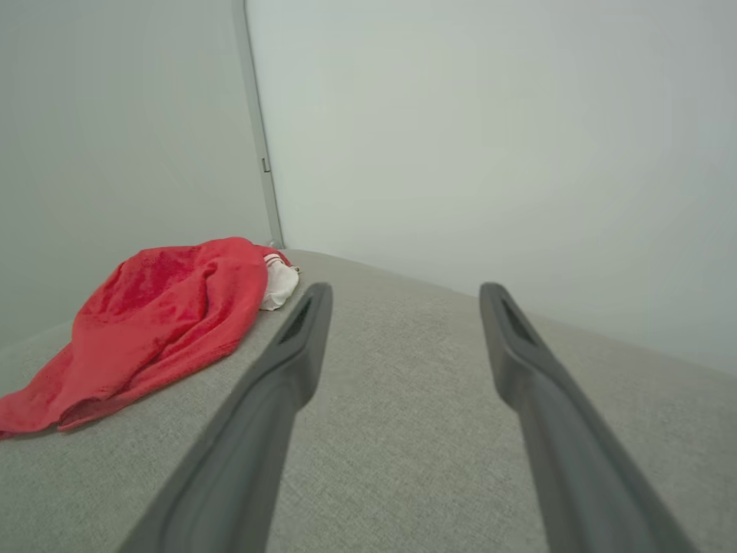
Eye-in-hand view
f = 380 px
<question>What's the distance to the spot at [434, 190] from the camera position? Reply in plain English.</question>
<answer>Somewhere near 0.678 m.</answer>
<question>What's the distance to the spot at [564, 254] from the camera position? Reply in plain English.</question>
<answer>Somewhere near 0.555 m.</answer>
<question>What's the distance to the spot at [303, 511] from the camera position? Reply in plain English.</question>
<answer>Somewhere near 0.229 m.</answer>
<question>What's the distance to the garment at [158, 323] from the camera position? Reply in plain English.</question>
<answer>Somewhere near 0.411 m.</answer>
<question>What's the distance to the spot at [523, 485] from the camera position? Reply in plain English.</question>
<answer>Somewhere near 0.229 m.</answer>
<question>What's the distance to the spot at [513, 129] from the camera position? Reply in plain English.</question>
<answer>Somewhere near 0.548 m.</answer>
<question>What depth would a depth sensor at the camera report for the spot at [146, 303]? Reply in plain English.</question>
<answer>Depth: 0.495 m.</answer>
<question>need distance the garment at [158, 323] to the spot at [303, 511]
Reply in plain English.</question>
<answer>About 0.273 m apart.</answer>
